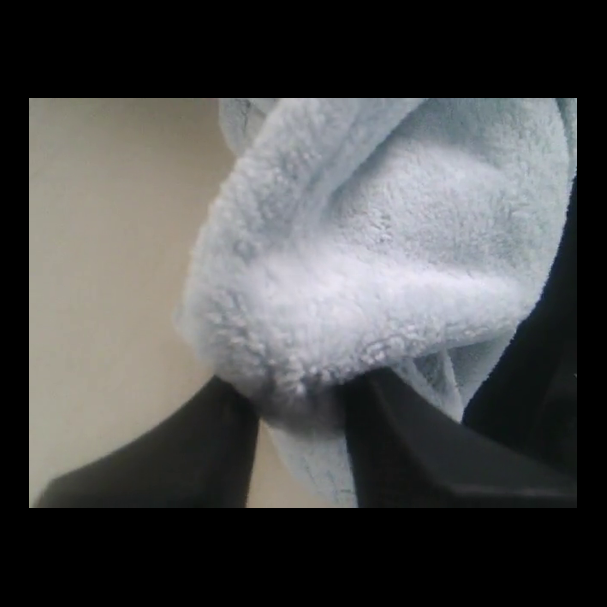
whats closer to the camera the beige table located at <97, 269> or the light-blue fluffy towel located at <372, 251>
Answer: It looks like the light-blue fluffy towel is nearer.
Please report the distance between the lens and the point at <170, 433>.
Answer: Depth: 72 mm.
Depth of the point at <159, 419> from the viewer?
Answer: Approximately 174 mm.
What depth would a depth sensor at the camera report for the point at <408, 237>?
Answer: It's roughly 109 mm from the lens.
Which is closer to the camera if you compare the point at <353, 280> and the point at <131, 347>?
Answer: Pretty sure it's the point at <353, 280>.
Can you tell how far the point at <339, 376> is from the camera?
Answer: About 96 mm.
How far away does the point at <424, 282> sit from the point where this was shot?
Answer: That's 107 mm.
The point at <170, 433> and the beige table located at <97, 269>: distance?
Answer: That's roughly 113 mm.
